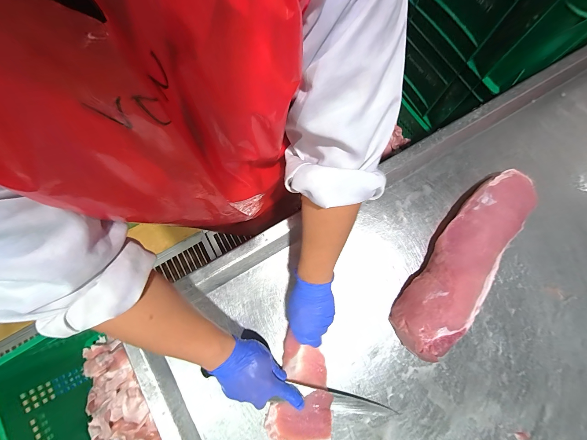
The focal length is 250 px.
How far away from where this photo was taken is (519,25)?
565mm

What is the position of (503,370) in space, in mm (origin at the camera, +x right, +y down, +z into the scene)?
(400, 287, 471)

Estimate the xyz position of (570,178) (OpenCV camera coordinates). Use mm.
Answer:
(629, -95, 563)

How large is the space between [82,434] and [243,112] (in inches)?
37.18

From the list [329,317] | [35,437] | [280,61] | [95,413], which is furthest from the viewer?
[95,413]

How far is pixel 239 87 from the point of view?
18.6 cm

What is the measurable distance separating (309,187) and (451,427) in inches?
20.64

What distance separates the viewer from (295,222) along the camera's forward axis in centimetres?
51.6

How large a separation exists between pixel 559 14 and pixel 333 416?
0.904 metres

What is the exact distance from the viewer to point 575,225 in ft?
1.755

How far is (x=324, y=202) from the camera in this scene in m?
0.286

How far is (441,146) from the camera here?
1.811 ft

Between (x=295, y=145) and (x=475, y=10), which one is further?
(x=475, y=10)

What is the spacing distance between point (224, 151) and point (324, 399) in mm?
463

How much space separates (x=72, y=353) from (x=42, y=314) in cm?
71.3

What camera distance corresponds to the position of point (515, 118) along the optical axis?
1.925ft

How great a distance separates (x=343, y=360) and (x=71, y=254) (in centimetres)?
45.4

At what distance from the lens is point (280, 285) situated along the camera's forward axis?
19.42 inches

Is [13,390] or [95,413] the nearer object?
[13,390]

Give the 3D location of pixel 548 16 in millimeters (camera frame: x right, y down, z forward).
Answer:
(534, -425, 516)

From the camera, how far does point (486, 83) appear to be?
68.4cm

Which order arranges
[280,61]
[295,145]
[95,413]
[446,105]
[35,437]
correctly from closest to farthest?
[280,61] < [295,145] < [35,437] < [95,413] < [446,105]

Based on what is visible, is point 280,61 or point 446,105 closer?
point 280,61
